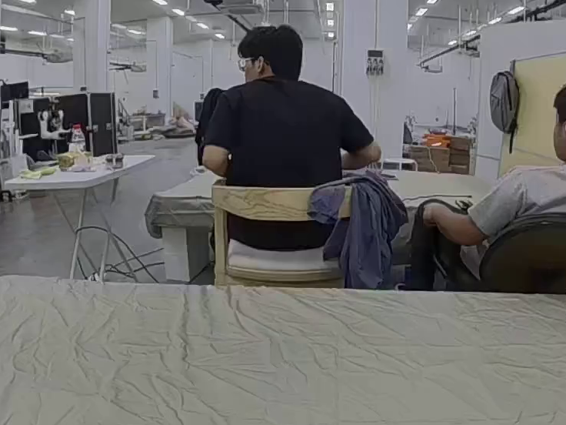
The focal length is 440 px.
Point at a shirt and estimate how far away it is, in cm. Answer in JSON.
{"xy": [284, 132], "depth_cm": 130.6}
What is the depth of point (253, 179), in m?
1.311
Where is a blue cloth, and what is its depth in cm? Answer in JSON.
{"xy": [361, 242], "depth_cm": 125.1}
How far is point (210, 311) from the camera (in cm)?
97.4
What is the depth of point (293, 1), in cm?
689.3
